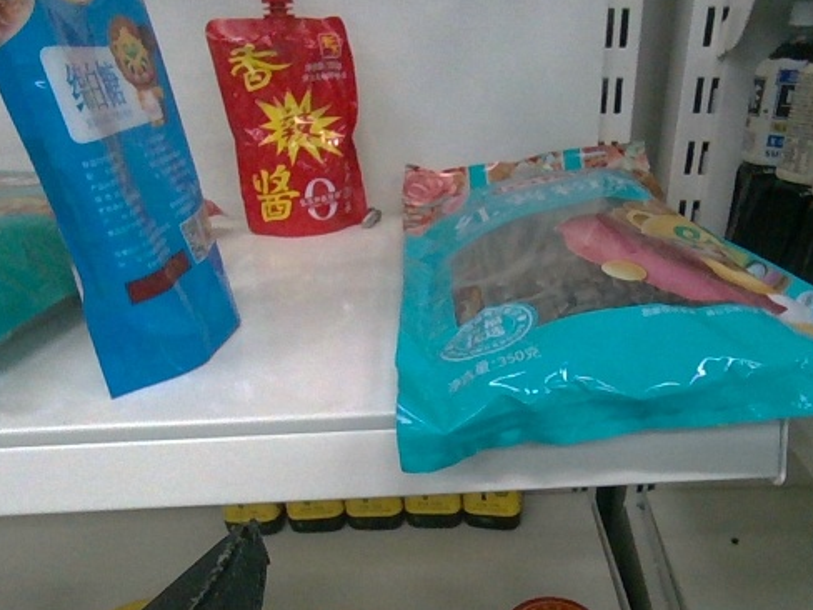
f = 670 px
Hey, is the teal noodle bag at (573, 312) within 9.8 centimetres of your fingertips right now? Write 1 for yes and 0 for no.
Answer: 0
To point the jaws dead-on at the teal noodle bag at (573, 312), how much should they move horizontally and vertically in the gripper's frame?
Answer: 3.4 centimetres right, 3.9 centimetres down
